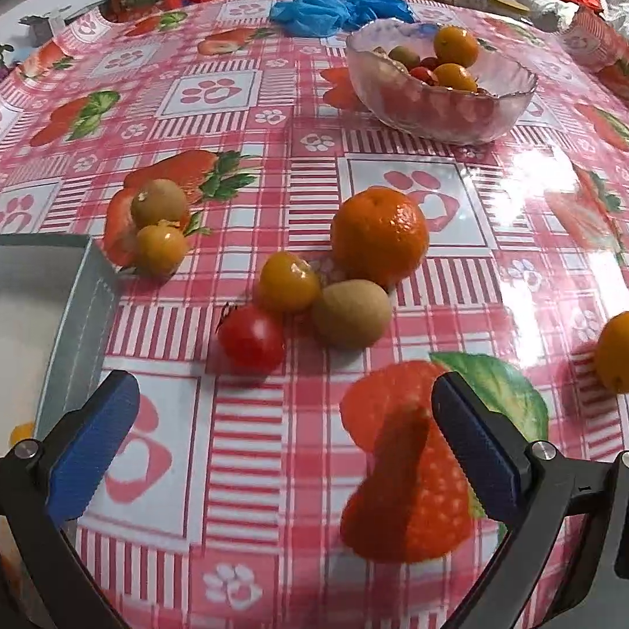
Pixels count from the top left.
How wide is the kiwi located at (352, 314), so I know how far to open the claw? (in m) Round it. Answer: 0.03 meters
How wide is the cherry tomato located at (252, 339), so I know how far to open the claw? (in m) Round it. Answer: 0.02 meters
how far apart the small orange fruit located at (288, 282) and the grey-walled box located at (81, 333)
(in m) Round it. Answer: 0.08 meters
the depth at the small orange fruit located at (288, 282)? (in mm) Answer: 130 millimeters
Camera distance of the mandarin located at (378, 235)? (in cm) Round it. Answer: 13 centimeters
